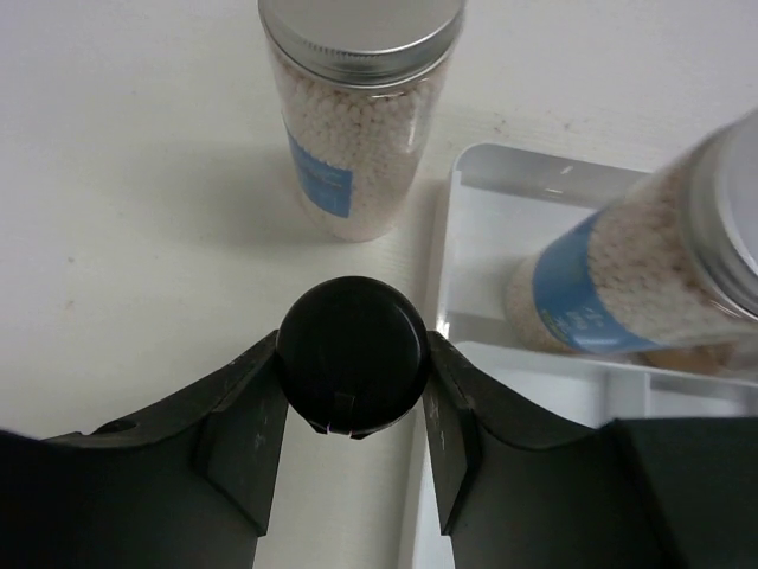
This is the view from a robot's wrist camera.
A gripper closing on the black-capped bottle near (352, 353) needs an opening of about 4 cm.
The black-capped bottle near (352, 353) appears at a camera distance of 12 cm.
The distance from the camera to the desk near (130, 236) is 25 cm.
